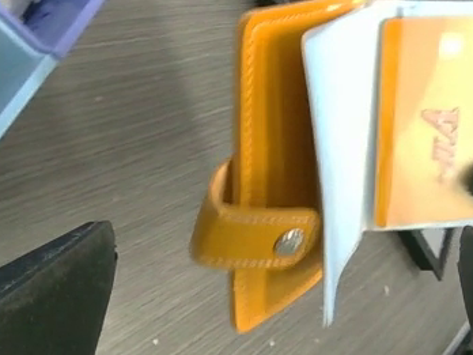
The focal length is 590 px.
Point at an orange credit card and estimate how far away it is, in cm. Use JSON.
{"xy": [445, 127], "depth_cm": 22.5}
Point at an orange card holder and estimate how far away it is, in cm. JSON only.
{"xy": [257, 238], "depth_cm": 16.6}
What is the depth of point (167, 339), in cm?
31.6
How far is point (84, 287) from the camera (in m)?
0.127
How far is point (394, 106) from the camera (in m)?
0.216
